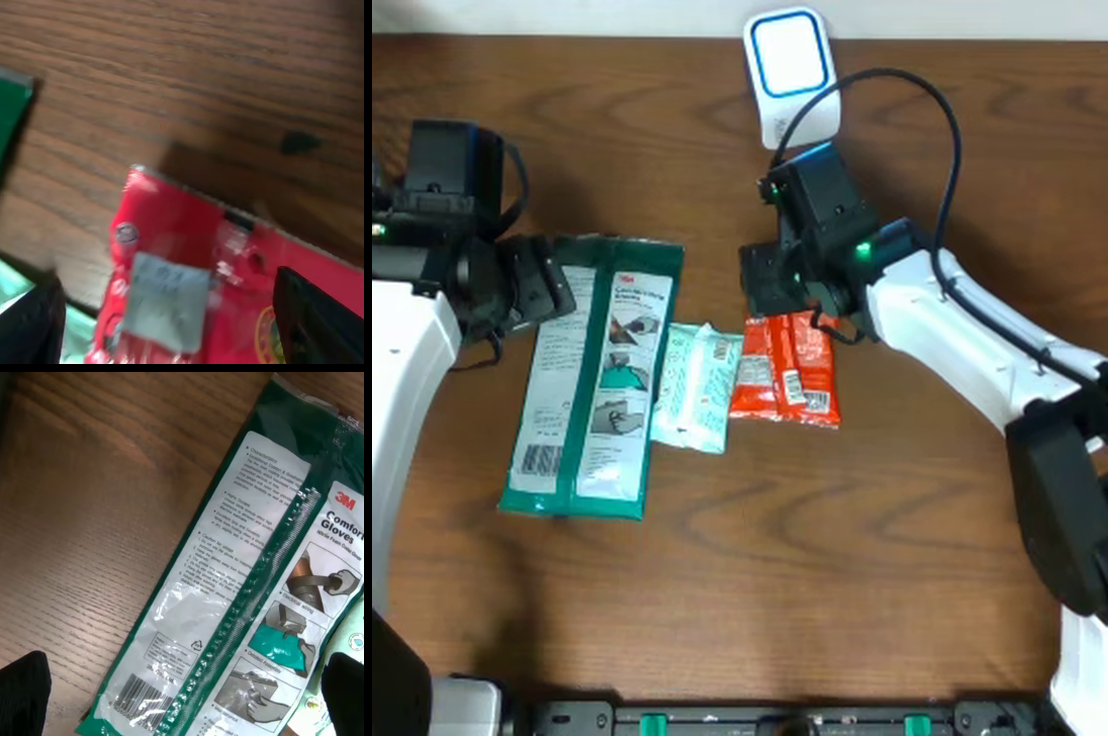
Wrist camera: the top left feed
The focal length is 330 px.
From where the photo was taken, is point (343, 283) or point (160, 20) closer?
point (343, 283)

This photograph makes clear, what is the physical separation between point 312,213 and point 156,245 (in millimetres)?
69

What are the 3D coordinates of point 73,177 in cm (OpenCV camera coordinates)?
(-5.4, -0.2, 15.9)

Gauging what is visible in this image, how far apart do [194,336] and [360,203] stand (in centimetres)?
8.6

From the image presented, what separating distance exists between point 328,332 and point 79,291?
0.12 m

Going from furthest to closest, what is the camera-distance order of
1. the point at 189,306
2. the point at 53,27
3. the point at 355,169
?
the point at 53,27 → the point at 355,169 → the point at 189,306

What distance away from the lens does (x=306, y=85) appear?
143 mm

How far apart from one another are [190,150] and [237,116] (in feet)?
0.08

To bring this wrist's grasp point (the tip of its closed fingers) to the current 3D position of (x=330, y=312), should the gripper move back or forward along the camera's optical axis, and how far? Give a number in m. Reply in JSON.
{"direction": "back", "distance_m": 0.024}

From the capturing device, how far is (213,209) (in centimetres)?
12.3

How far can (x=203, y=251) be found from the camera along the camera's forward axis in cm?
11.8

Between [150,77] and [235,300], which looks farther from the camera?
[150,77]

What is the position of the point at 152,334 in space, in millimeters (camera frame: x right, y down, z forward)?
(-10, 51, 109)

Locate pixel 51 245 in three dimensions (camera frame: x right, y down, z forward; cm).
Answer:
(-6.5, 3.2, 16.0)

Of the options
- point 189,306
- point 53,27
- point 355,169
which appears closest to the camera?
point 189,306

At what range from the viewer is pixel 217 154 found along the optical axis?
14.8 cm

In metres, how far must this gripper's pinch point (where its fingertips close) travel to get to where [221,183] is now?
0.07

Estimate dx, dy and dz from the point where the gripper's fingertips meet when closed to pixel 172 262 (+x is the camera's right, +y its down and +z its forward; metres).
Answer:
(0.003, -0.006, 0.022)

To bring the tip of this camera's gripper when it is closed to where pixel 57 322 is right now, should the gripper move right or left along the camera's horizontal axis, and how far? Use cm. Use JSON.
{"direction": "left", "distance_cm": 2.9}

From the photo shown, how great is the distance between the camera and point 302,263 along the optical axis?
0.12m

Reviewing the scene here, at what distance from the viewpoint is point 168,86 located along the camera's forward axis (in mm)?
152

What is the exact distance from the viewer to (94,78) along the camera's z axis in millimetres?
158

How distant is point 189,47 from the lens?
0.15 meters

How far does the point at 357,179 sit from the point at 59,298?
122 mm

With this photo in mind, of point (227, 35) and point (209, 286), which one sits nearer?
point (209, 286)

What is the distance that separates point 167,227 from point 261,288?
4.0 centimetres

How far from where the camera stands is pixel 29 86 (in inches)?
6.26
